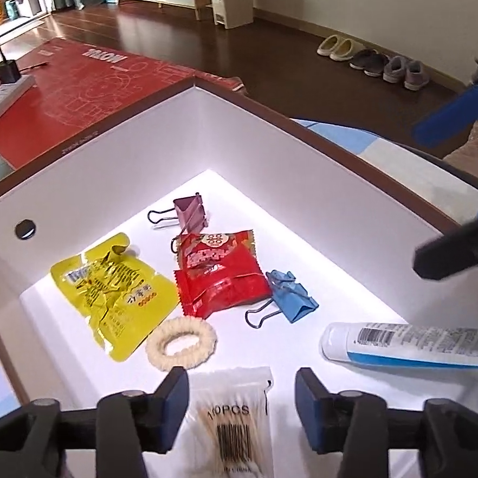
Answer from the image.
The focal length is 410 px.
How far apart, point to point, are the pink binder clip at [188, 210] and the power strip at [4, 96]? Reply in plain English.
roughly 28.8 inches
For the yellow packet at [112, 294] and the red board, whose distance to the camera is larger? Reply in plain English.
The red board is more distant.
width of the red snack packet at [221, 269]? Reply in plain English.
About 2.7 inches, judging by the image.
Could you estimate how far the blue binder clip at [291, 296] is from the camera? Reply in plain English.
Depth: 12.4 inches.
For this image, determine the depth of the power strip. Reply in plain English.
The depth is 29.1 inches.
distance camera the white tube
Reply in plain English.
About 8.9 inches.
